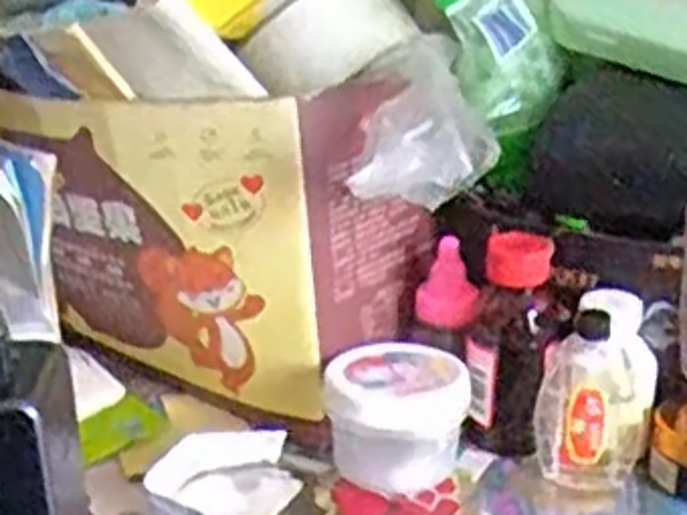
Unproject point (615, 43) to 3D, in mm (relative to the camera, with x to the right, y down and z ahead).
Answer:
(130, -103, 565)

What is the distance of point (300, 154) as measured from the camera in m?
0.520

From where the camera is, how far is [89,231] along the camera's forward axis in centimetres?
58.4

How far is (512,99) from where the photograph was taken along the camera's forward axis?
564 mm

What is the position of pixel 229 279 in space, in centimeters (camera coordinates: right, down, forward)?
(-5.5, 1.1, 55.6)

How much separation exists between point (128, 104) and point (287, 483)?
192 mm

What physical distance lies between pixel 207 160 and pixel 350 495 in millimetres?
169

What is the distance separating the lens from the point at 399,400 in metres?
0.527

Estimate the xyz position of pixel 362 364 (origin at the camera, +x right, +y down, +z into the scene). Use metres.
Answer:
(0.009, 0.052, 0.564)

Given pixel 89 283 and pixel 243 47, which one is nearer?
pixel 243 47

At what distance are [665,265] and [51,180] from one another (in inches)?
11.39

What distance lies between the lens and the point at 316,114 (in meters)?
0.521

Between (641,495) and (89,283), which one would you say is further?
(89,283)

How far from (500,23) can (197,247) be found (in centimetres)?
17.9

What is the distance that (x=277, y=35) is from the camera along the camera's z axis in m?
0.542

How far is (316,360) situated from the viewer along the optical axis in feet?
1.822

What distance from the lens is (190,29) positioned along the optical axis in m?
0.491

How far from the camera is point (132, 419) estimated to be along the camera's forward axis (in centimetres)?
61.2

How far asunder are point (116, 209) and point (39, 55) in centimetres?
8.6

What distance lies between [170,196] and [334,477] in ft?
0.505
